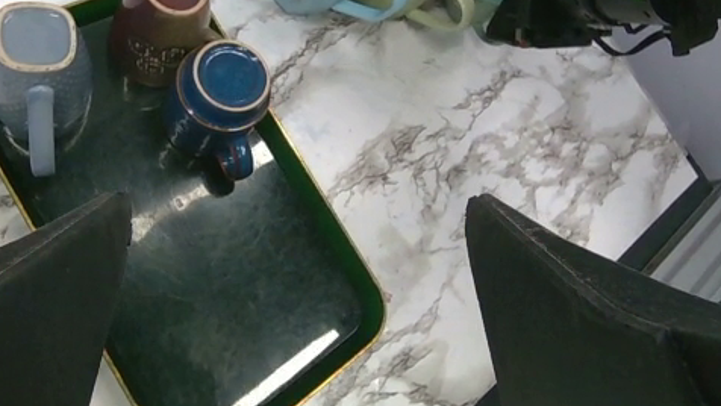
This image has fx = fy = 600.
- With image rows numbered from the top starting at zero, is the row number of the blue mug located at (x=218, y=99) larger than that of the brown mug located at (x=161, y=20)?
- Yes.
- Would turning the camera right reduce the error in centring the tray located at (x=252, y=299)?
- No.
- In the picture, is moving to the brown mug located at (x=161, y=20) from the centre a move away from or towards the right edge?
- Away from.
- Assuming x increases rightward, does the tray located at (x=252, y=299) have a smaller x-coordinate than the image's centre pixel?
- Yes.
- In normalised coordinates running from -1 at the left edge to +1 at the right edge, is the blue mug located at (x=218, y=99)'s horizontal coordinate negative or positive?
- Negative.
